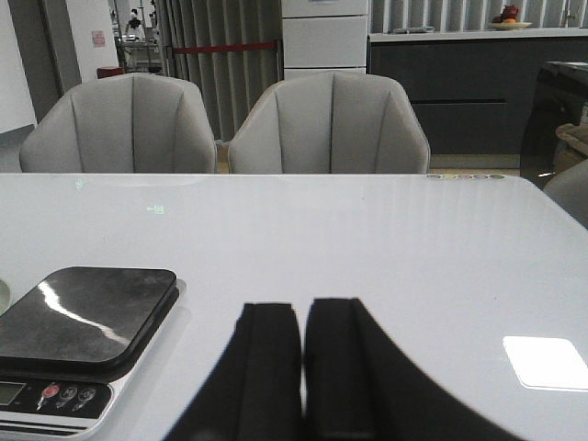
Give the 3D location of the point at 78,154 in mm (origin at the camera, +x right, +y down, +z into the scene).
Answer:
(-546, -141, 1170)

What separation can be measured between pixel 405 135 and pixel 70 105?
0.83 meters

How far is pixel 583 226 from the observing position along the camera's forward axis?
2.228 ft

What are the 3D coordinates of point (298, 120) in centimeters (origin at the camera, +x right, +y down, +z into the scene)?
(1.7, -22.4, 113.9)

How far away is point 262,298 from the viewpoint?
0.49 m

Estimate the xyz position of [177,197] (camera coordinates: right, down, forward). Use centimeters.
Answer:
(-19.8, -2.1, 79.0)

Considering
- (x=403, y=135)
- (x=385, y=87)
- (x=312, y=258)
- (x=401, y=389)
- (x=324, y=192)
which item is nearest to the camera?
(x=401, y=389)

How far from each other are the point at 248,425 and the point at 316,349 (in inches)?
1.20

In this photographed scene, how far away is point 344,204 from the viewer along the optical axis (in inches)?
28.85

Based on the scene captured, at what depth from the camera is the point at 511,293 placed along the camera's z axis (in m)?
0.48

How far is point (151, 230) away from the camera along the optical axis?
2.181 ft

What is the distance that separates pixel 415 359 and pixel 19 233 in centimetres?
58.6

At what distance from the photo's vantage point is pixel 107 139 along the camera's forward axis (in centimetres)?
119.0

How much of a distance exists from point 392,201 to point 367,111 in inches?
16.84

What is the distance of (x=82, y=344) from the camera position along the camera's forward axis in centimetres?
36.8

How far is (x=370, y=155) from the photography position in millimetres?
1101

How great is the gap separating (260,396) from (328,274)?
0.46 metres

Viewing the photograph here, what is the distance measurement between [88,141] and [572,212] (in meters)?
1.08

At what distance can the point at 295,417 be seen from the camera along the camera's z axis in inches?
2.90

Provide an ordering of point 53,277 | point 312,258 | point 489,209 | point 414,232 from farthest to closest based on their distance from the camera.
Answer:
point 489,209
point 414,232
point 312,258
point 53,277

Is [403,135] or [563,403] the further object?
[403,135]

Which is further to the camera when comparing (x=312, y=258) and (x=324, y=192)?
(x=324, y=192)

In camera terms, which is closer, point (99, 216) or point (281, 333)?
point (281, 333)
